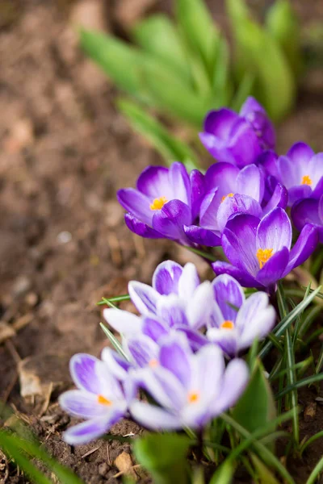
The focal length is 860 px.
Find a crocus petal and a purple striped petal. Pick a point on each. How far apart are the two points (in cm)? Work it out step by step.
Crocus petal: pixel (91, 428), depth ≈ 37.0 cm
Purple striped petal: pixel (232, 385), depth ≈ 35.5 cm
Difference across the image ≈ 6.3 cm
Depth difference = 37.0 - 35.5 = 1.5 cm
Total distance = √(difference across the image² + depth difference²) = √(6.3² + 1.5²) = 6.5 cm
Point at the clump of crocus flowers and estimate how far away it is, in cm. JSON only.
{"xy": [188, 308], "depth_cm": 38.9}
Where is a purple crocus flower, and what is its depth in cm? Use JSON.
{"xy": [189, 387], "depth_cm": 36.4}
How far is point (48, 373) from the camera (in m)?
0.546
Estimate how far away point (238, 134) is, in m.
0.483
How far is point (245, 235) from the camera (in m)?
0.431
